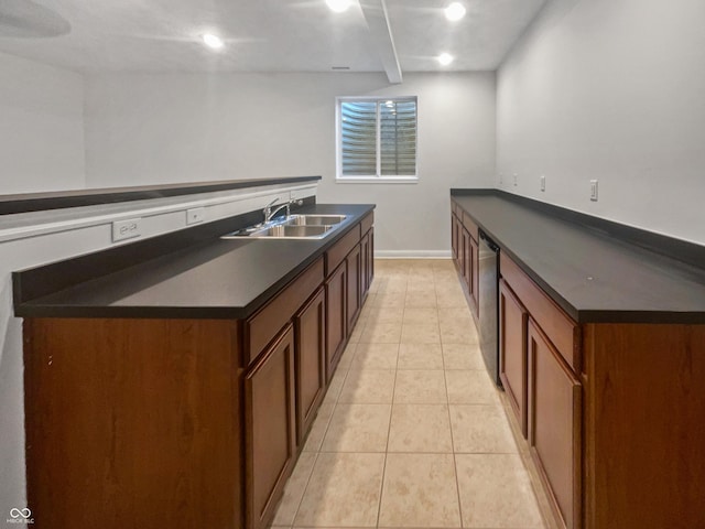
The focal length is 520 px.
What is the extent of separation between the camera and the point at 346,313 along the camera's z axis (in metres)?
3.23

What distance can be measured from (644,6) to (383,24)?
2.35 metres

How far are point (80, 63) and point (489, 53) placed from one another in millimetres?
4908

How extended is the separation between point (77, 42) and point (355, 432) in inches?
207

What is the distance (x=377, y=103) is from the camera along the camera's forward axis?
6.93 meters

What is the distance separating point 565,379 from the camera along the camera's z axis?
4.64 feet

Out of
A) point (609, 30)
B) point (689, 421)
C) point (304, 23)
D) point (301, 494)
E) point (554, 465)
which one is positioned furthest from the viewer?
point (304, 23)

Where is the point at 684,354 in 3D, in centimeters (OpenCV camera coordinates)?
(80, 22, 125)

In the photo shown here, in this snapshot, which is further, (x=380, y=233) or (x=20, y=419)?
(x=380, y=233)

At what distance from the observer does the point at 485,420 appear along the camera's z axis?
243cm

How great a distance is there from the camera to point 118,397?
1.32 meters

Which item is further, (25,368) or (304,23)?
(304,23)

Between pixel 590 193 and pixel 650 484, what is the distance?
2.03 meters

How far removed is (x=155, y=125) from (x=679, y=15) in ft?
21.0

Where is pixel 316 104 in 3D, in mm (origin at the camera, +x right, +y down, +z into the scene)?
(-468, -2095, 6758)

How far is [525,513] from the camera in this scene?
1739 mm

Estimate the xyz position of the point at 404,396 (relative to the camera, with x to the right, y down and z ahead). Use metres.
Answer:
(0.28, 0.69, 2.72)

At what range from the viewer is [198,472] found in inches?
52.4

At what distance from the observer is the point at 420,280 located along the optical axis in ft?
18.4

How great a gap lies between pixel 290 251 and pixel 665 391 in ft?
4.62

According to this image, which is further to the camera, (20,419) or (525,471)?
(525,471)

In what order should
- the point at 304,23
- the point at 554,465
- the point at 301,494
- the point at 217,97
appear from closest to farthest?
the point at 554,465 < the point at 301,494 < the point at 304,23 < the point at 217,97

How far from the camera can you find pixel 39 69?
250 inches
